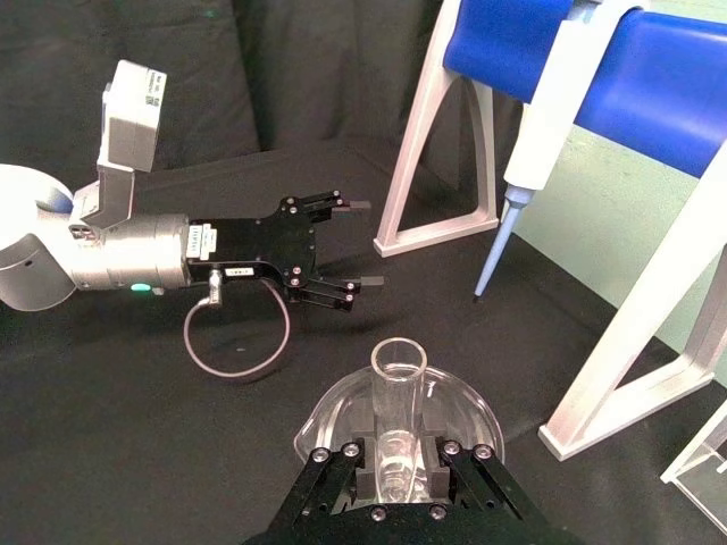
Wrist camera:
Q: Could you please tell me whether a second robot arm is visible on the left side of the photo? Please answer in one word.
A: Yes
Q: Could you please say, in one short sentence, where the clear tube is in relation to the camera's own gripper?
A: The clear tube is between the fingers of the gripper.
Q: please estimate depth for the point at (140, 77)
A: approx. 22.6 centimeters
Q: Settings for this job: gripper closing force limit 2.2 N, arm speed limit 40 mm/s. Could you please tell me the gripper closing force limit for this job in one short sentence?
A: The gripper closing force limit is 2.2 N.
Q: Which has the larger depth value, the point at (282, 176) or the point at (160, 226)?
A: the point at (282, 176)
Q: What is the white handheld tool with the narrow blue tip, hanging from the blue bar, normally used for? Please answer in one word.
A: Pipetting
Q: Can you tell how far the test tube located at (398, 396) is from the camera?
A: approx. 15.0 centimeters
